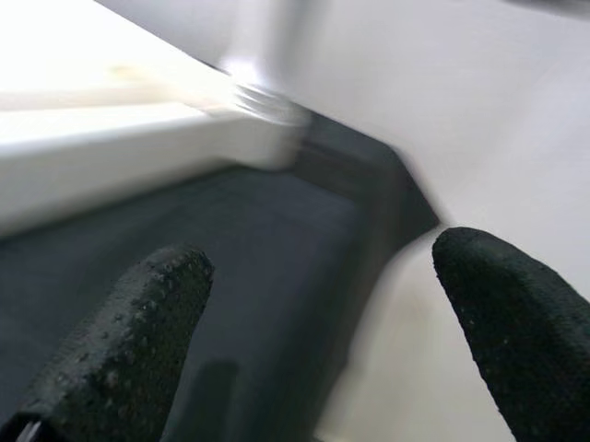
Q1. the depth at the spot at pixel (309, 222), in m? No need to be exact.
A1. I'd estimate 0.26 metres.

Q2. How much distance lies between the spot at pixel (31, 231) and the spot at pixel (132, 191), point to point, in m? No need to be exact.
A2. Around 0.05 metres, point to point.

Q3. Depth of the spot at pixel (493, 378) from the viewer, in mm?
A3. Estimated at 76 millimetres.

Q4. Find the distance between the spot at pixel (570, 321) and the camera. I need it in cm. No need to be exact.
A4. Estimated at 6 centimetres.

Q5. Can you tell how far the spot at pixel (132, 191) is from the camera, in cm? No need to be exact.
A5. Looks like 21 centimetres.

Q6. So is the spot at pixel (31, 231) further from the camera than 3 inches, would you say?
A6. yes

